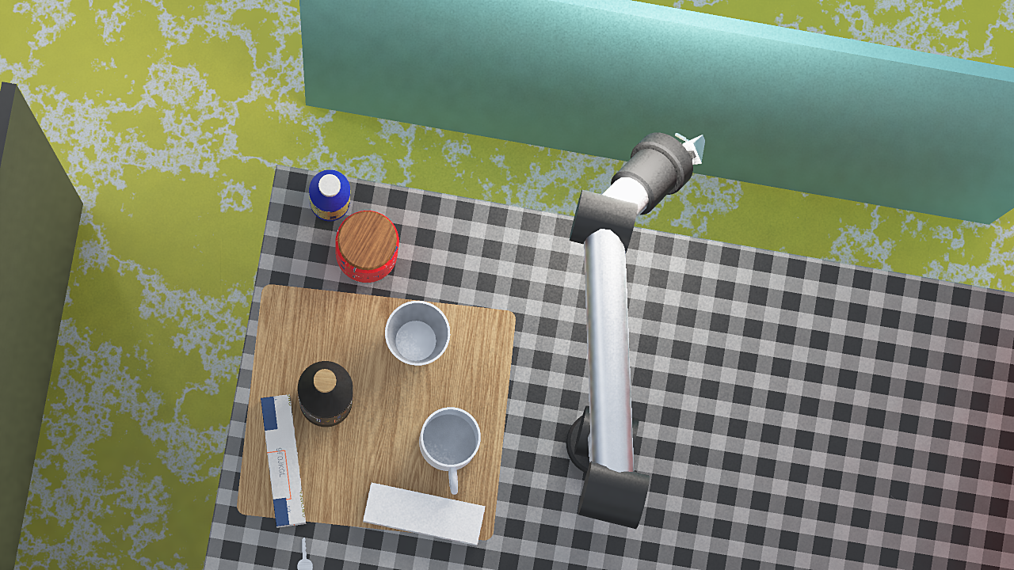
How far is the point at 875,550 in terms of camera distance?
13.549 feet

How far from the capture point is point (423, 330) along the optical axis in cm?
412.9

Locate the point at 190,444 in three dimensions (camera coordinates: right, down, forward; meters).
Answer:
(-0.540, 0.273, 4.899)

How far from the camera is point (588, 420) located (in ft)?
12.99

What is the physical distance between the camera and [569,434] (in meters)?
4.09

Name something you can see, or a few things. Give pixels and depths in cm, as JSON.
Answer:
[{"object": "mug", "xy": [450, 441], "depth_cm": 411.0}, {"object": "bottle", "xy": [325, 393], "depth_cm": 384.8}]

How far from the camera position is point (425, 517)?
4065 millimetres

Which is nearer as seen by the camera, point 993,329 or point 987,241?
point 993,329

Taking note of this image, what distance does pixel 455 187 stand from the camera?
4983 mm

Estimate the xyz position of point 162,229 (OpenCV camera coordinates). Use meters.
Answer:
(-0.595, -0.095, 4.944)

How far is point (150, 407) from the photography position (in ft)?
16.09

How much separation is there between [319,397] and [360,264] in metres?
0.23

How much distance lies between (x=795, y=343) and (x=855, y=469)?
200 millimetres

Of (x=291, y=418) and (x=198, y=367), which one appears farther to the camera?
(x=198, y=367)

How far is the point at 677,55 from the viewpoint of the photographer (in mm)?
4146

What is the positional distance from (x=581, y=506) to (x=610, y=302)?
0.28 m

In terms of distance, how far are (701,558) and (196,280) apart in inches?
48.19

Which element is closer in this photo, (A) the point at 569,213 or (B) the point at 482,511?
(B) the point at 482,511
